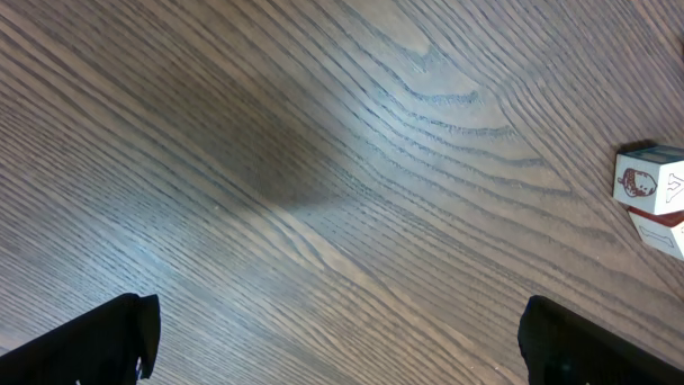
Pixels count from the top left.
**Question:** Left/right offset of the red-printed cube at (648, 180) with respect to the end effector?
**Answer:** Right 188 millimetres

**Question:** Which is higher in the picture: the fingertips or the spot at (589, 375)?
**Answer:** The fingertips

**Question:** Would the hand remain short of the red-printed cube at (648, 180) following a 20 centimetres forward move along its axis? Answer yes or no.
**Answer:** No

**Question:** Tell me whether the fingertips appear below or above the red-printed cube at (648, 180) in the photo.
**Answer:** Below

